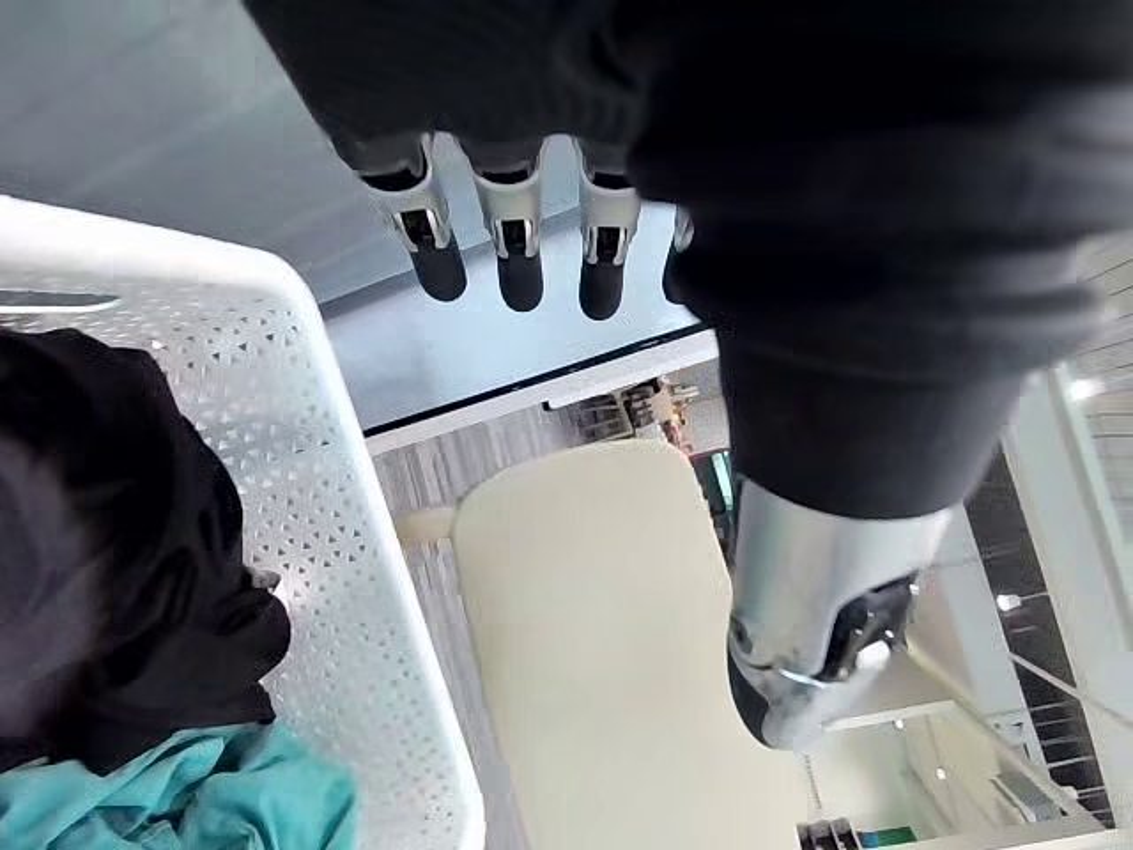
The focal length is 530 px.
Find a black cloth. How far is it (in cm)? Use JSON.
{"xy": [138, 636], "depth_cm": 21.1}
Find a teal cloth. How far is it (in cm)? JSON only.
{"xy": [231, 787], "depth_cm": 24.5}
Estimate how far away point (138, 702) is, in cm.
20.4
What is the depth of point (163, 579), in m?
0.221
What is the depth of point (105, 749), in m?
0.198
